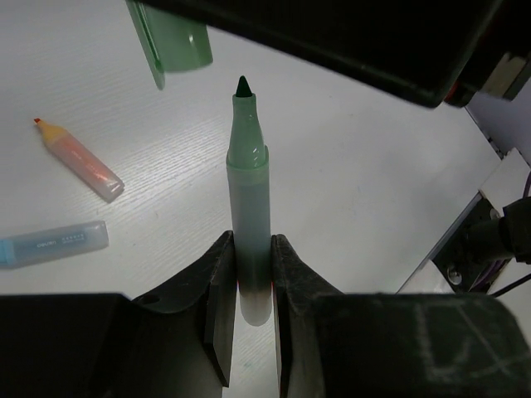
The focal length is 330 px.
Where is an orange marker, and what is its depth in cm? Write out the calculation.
Location: (60, 141)
Opposite edges: (34, 119), (119, 195)
Size in pixels = √((119 - 34)² + (195 - 119)²) = 114 px
Real size ≈ 10.5 cm
Depth = focal length · real size / size in pixels = 330 · 10.5 / 114 = 30.4 cm
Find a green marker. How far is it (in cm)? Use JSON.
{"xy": [247, 155], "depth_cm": 10.1}
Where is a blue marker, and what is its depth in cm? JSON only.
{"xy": [41, 246], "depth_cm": 27.6}
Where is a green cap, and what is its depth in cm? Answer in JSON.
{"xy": [176, 45], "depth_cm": 8.0}
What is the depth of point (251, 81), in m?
0.44
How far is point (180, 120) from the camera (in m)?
0.38
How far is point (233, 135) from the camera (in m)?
0.10
